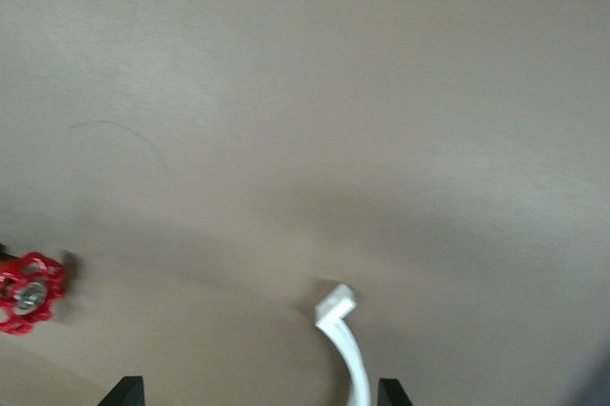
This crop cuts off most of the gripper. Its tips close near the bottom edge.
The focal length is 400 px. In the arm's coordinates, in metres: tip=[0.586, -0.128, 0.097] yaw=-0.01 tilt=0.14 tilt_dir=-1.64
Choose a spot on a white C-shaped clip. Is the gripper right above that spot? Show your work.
White C-shaped clip: at (352, 404)
Where the gripper would land: (271, 308)
Gap right in the picture ~ 0.054 m
Gap up in the picture ~ -0.065 m
Picture right, in the arm's axes = (cos(yaw), sin(yaw)) = (cos(-0.01), sin(-0.01)) = (1.000, -0.010)
Picture up, in the arm's axes = (-sin(yaw), cos(yaw)) = (0.010, 1.000)
Move = gap right * picture right + gap up * picture up = 0.054 * (1.000, -0.010) + (-0.065) * (0.010, 1.000) = (0.053, -0.066) m
Goal = tip + move = (0.586, -0.128) + (0.053, -0.066) = (0.639, -0.194) m
Length of the move = sqrt(0.053**2 + (-0.066)**2) = 0.085 m
Lined up (within 0.02 m)? 0.085 >= 0.02, so no
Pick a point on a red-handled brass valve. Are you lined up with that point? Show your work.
Red-handled brass valve: at (22, 295)
Where the gripper would land: (271, 308)
Gap right in the picture ~ -0.141 m
Gap up in the picture ~ 0.025 m
Picture right, in the arm's axes = (cos(yaw), sin(yaw)) = (cos(-0.01), sin(-0.01)) = (1.000, -0.010)
Picture up, in the arm's axes = (-sin(yaw), cos(yaw)) = (0.010, 1.000)
Move = gap right * picture right + gap up * picture up = -0.141 * (1.000, -0.010) + 0.025 * (0.010, 1.000) = (-0.141, 0.026) m
Goal = tip + move = (0.586, -0.128) + (-0.141, 0.026) = (0.445, -0.102) m
Length of the move = sqrt((-0.141)**2 + 0.026**2) = 0.143 m
Lined up (within 0.02 m)? 0.143 >= 0.02, so no
